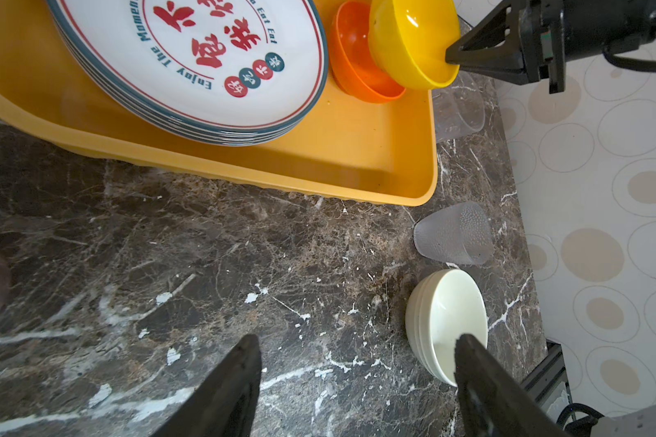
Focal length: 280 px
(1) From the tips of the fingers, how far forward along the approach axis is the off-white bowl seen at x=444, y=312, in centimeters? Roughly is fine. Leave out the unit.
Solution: 20
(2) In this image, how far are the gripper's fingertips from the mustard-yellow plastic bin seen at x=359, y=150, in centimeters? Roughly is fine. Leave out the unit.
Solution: 28
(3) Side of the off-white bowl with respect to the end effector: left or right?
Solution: right
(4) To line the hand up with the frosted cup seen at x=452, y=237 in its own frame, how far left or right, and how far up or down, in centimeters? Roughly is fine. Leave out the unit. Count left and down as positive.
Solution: -12, 10
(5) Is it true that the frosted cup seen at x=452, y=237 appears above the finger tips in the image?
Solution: yes
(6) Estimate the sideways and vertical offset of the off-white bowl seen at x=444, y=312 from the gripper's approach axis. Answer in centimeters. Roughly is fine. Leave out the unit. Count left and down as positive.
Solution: -12, 21
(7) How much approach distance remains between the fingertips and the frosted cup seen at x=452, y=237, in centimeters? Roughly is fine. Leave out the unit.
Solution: 21
